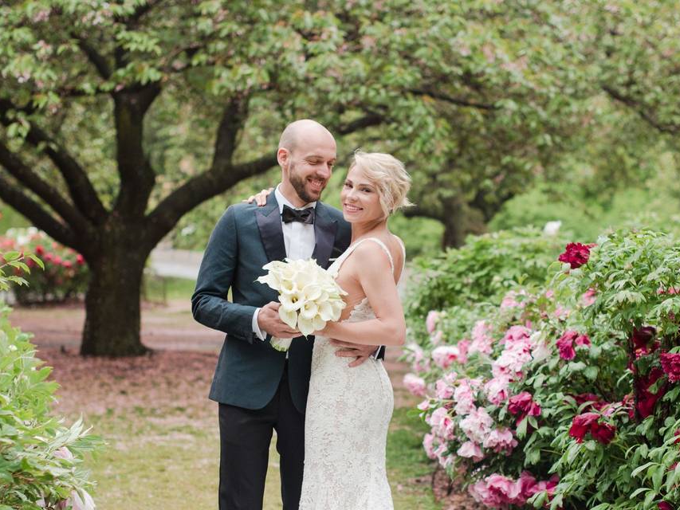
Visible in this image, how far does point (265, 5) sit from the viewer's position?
9.45 m

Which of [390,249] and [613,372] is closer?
[390,249]

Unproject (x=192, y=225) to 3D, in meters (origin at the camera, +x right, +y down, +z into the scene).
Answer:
(-3.46, -0.68, 20.67)

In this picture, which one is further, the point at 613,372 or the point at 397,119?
the point at 397,119

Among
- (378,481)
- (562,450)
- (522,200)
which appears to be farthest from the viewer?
(522,200)

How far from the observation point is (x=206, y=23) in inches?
349

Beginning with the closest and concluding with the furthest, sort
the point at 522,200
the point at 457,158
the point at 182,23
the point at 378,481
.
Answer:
the point at 378,481 < the point at 182,23 < the point at 457,158 < the point at 522,200

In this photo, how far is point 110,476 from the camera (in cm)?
672

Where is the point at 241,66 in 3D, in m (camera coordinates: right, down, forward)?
(-0.98, -1.88, 8.78)

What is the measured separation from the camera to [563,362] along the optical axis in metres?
4.66

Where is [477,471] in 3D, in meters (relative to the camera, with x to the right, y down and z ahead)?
(0.84, 1.32, 5.34)

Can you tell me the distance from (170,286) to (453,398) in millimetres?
24821

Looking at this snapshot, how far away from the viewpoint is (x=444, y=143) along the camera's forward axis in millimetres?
9934

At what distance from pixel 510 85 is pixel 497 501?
616 centimetres

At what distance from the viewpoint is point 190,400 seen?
9.87m

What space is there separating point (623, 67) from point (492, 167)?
2231 millimetres

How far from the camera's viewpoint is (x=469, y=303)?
750 cm

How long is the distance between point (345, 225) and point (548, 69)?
7.07 meters

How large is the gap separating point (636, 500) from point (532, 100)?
699 cm

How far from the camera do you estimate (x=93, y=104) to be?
12847mm

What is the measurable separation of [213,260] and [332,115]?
6.27 metres

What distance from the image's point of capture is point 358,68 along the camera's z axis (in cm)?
870

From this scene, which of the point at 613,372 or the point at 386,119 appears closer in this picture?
the point at 613,372
